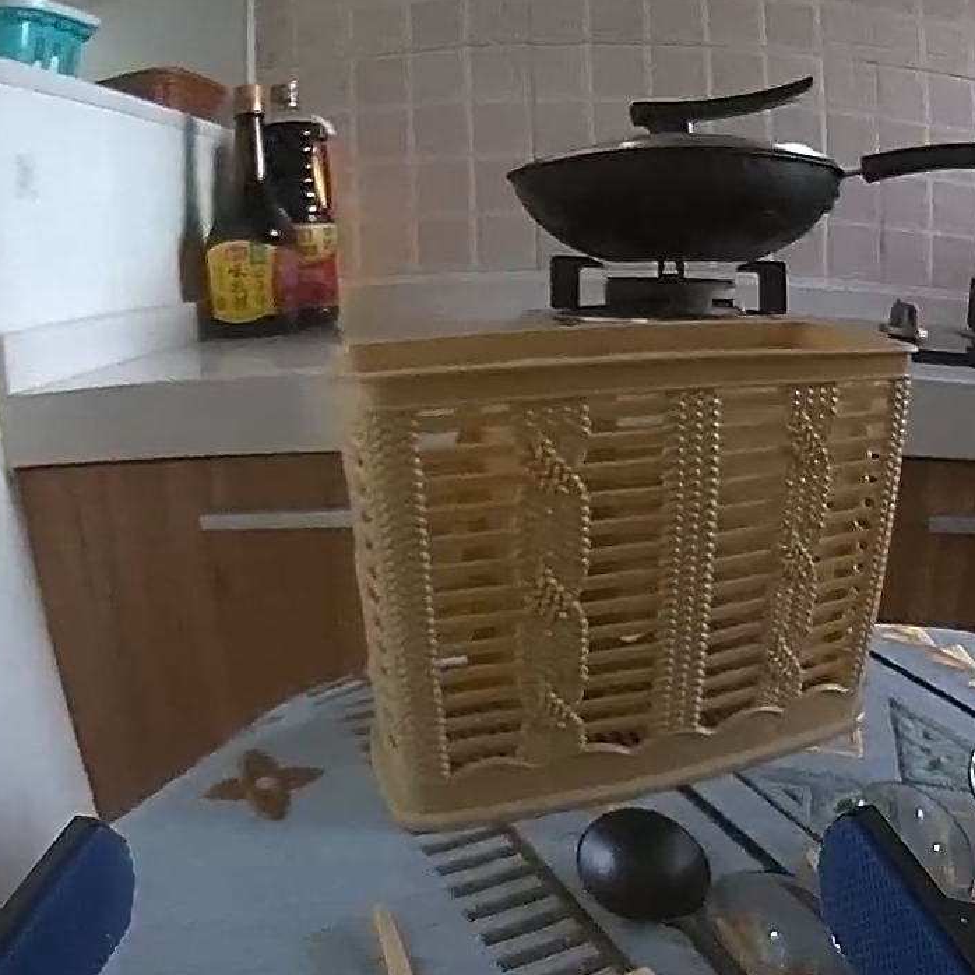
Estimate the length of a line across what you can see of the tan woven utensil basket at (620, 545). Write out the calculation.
True span ≈ 15.9 cm
Edges: (618, 325), (661, 787)
Span in the image = √((661 − 618)² + (787 − 325)²) = 464 px
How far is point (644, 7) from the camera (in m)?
0.874
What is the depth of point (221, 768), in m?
0.301
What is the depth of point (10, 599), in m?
0.542
